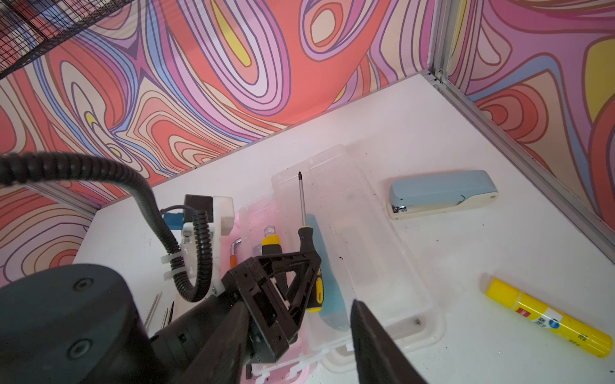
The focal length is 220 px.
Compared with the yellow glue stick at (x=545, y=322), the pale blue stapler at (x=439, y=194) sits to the left in the photo.
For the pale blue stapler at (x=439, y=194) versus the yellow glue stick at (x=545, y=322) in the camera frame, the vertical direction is up.
